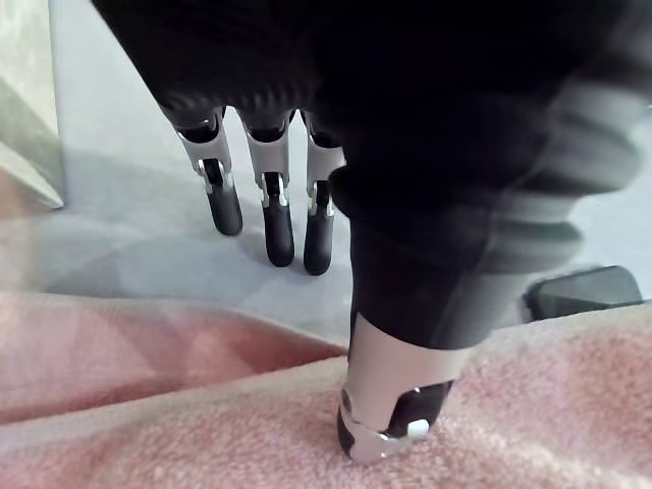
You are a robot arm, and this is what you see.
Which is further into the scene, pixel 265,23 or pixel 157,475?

Pixel 157,475.

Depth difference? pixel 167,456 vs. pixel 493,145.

0.043m.

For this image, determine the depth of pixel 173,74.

0.069m.

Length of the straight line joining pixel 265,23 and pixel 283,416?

0.099m.

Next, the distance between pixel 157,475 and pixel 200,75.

0.105m.

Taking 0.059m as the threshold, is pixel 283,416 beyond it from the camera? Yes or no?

Yes.

